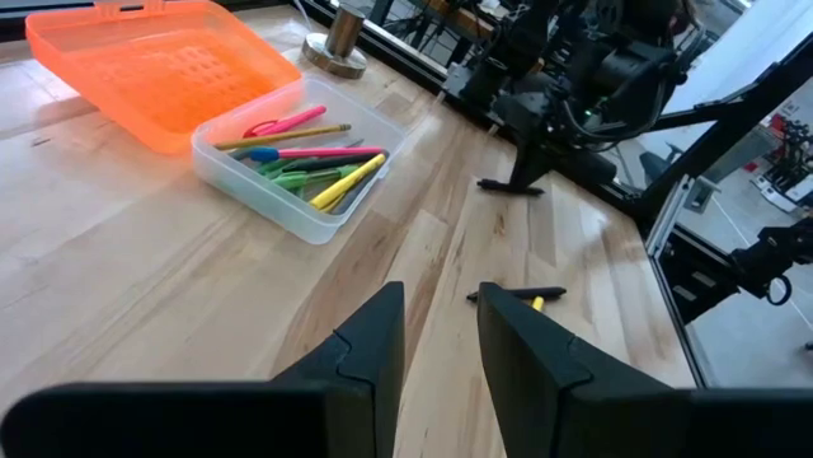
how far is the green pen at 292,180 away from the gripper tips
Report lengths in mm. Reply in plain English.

Around 264 millimetres, I'd say.

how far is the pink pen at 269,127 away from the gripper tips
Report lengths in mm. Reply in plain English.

Around 339 millimetres, I'd say.

